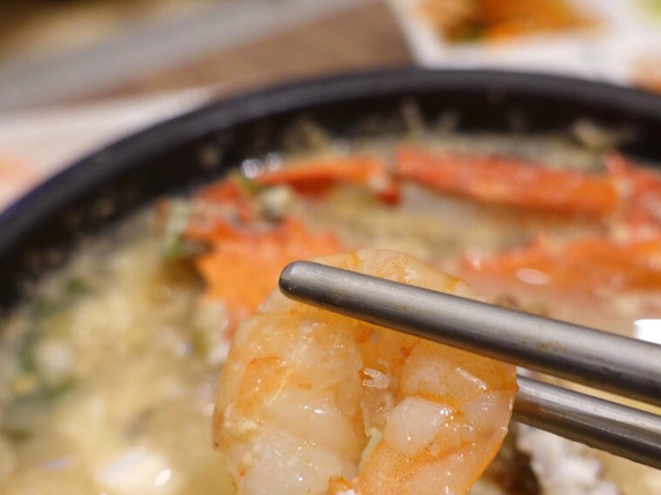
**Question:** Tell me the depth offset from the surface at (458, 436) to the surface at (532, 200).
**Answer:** 9.8 cm

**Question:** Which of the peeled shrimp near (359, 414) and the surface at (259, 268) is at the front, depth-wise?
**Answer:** the peeled shrimp near (359, 414)

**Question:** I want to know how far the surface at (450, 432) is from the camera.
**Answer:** 14.6 cm

